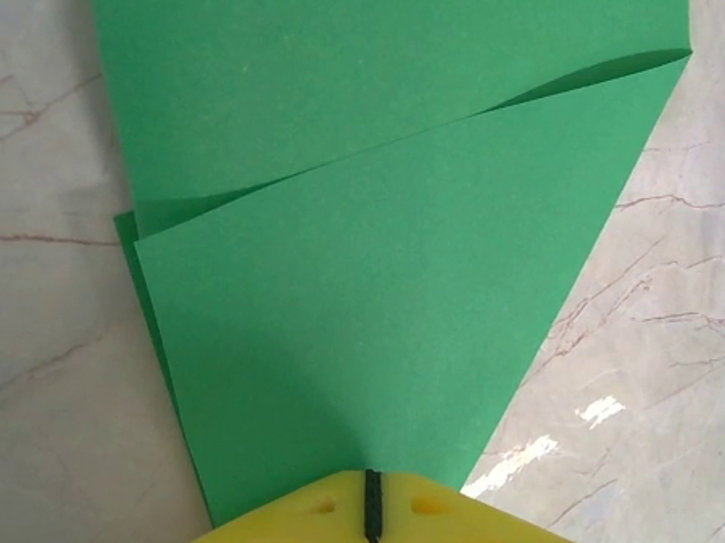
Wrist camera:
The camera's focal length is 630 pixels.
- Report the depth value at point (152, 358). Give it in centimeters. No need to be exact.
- 7 cm
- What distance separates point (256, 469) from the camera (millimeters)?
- 83 mm
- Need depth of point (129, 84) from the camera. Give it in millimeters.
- 65 mm
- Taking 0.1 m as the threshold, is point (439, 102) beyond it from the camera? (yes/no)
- no
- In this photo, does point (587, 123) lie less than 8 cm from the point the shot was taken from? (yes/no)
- no
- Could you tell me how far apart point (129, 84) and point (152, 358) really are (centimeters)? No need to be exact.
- 3 cm
